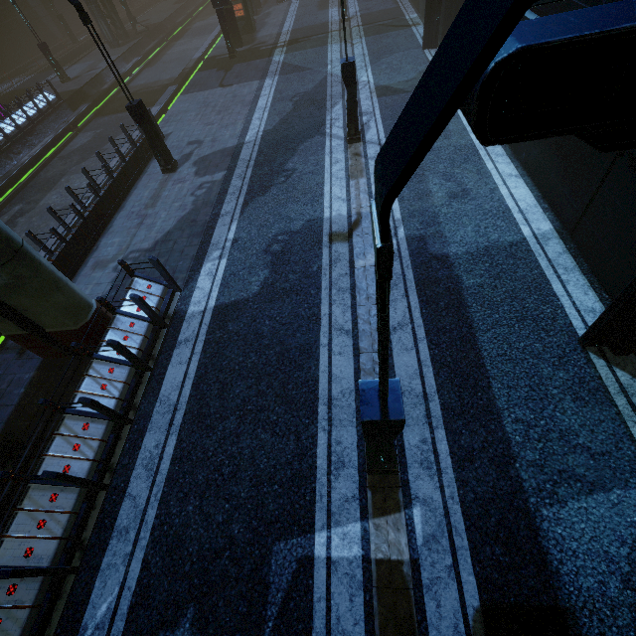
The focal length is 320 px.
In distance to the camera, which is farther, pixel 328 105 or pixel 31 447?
pixel 328 105

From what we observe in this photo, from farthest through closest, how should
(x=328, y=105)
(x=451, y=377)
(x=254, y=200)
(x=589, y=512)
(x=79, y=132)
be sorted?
(x=79, y=132) > (x=328, y=105) > (x=254, y=200) > (x=451, y=377) > (x=589, y=512)

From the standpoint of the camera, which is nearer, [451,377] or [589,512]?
[589,512]

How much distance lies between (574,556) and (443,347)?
3509mm

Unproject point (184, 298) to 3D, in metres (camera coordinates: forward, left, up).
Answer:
(8.54, 3.59, 0.52)

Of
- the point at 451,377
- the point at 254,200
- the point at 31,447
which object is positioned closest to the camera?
the point at 451,377

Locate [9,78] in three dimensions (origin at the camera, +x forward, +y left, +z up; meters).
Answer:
(28.52, 27.67, 21.52)

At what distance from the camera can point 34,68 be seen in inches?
1249

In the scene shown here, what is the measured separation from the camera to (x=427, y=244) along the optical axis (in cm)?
820

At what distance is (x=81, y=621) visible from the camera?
4.79 m

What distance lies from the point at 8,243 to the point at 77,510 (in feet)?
15.6

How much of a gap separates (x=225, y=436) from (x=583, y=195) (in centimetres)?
908

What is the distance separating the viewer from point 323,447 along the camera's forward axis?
568 centimetres

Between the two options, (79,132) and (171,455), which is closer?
(171,455)

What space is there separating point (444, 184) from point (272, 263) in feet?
18.7

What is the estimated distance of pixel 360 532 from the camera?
16.0ft

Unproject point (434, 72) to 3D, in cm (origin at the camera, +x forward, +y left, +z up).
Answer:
(116, -43, 90)

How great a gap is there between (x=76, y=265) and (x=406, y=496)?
1130cm

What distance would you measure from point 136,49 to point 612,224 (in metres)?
41.3

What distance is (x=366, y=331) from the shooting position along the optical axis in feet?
22.8

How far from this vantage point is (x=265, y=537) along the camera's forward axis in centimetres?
503

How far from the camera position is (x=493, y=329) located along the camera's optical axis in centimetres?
648

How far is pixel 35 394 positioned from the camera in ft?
24.6
